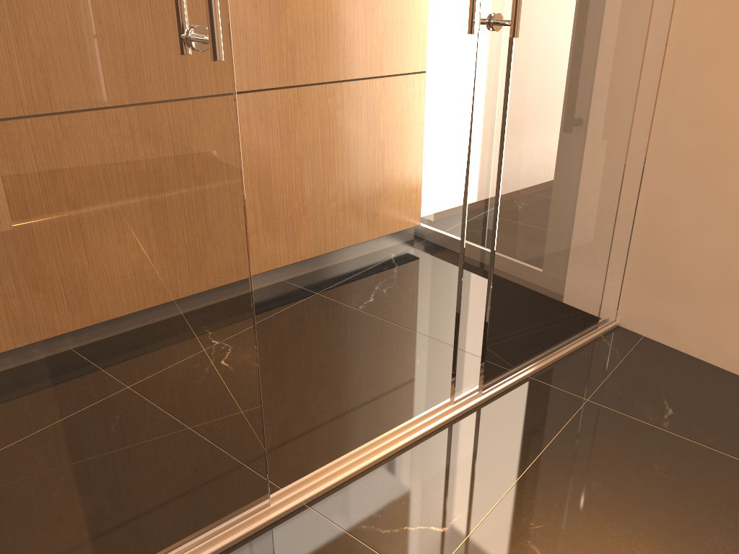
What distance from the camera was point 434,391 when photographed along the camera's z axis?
7.63ft

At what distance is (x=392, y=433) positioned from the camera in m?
2.08

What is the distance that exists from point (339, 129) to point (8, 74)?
2.06 metres

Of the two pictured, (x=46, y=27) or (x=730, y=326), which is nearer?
(x=46, y=27)

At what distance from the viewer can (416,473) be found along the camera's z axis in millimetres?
1935

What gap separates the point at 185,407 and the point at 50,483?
31 cm

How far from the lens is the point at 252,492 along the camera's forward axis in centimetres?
173

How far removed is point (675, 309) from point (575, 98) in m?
1.03

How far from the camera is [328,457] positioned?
200 centimetres

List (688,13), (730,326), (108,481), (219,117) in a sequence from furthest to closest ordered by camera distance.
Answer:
1. (730,326)
2. (688,13)
3. (108,481)
4. (219,117)

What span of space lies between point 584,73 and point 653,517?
4.40ft

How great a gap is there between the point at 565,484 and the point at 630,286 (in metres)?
1.10

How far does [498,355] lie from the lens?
2.25 metres

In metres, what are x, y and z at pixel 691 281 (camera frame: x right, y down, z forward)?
(1.24, 0.02, 2.47)

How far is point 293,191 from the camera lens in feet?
9.76

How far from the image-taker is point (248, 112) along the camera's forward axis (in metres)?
2.70

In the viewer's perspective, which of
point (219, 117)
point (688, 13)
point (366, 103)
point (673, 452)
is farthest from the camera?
point (366, 103)

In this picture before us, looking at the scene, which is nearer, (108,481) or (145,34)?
(145,34)

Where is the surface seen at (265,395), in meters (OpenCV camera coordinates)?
(-0.37, 0.43, 2.30)

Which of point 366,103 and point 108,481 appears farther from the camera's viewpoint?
point 366,103

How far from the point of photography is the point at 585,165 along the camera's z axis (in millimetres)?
2207

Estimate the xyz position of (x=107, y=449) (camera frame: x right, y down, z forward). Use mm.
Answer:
(-573, 378, 1401)

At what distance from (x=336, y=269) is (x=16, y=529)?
7.01 ft
